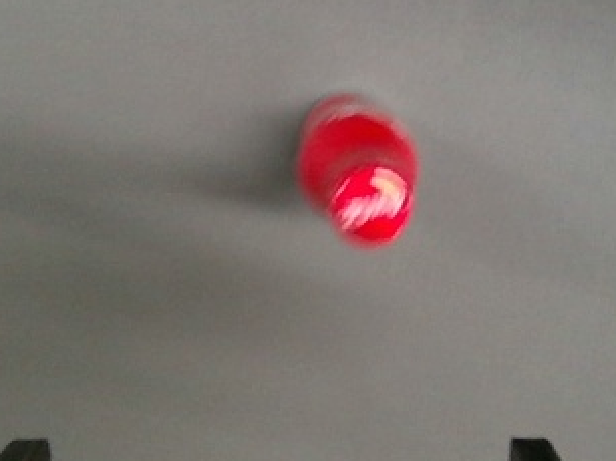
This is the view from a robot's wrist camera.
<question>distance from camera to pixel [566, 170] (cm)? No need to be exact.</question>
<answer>41 cm</answer>
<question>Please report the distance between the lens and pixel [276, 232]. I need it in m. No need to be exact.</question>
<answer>0.41 m</answer>
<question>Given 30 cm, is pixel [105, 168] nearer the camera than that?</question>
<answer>no</answer>
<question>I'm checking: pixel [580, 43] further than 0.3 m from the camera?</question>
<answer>yes</answer>
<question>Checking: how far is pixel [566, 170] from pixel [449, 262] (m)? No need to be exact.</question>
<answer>0.08 m</answer>
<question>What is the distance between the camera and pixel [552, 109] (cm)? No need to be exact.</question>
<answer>40 cm</answer>
